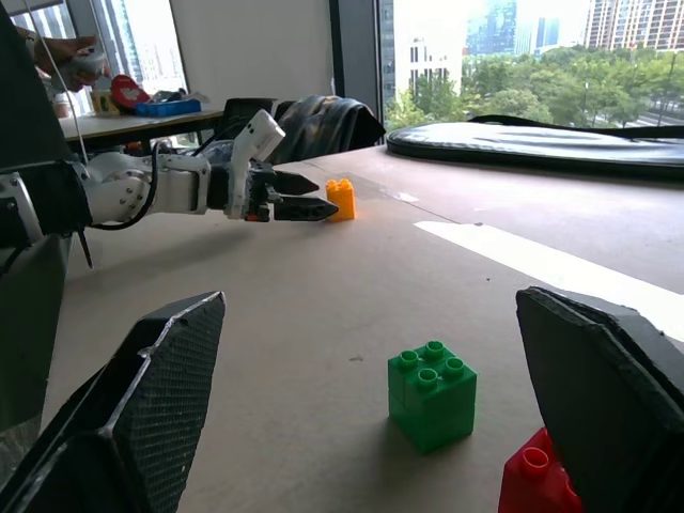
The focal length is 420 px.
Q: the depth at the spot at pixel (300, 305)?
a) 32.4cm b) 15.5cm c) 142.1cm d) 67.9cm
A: a
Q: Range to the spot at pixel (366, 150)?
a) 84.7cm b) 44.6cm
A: a
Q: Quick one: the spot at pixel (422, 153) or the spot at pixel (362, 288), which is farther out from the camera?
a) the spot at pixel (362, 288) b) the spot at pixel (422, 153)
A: b
